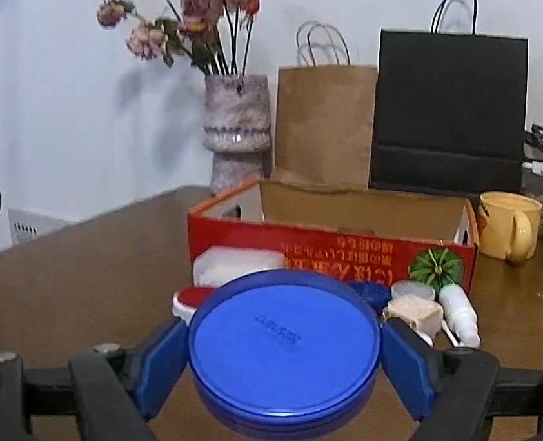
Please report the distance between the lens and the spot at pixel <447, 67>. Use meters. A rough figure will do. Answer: Close to 0.71 m.
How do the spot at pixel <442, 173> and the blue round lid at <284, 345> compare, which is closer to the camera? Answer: The blue round lid at <284, 345> is closest.
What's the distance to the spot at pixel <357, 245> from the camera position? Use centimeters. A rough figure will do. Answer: Depth: 49 cm.
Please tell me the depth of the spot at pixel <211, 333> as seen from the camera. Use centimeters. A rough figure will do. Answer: Close to 14 cm.
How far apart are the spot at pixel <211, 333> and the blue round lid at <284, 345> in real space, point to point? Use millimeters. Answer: About 22 mm.
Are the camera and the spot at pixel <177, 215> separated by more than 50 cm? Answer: Yes.
